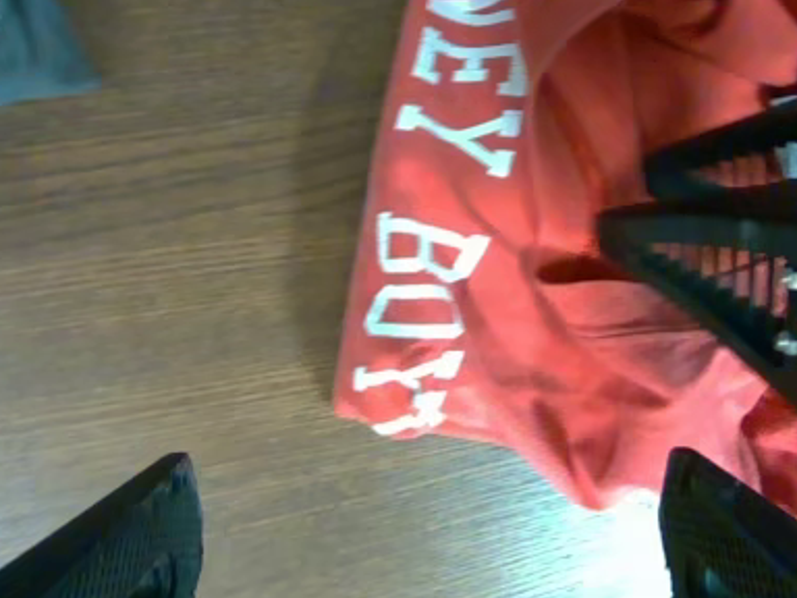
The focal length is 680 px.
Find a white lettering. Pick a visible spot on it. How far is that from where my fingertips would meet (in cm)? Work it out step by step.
Where the fingertips would meet: at (428, 486), depth ≈ 9.5 cm
White lettering: at (426, 291), depth ≈ 21.2 cm
Ahead = object depth − fingertip depth = 21.2 − 9.5 = 11.7 cm
Right of the fingertips ≈ -0.2 cm
Down from the fingertips ≈ -2.0 cm
Distance = √(ahead² + right² + down²) = √(11.7² + (-0.2)² + (-2.0)²) = 11.9 cm
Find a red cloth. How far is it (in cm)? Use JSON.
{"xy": [638, 1], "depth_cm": 21.7}
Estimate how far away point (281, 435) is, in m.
0.245
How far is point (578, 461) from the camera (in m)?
0.238
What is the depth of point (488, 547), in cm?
26.8
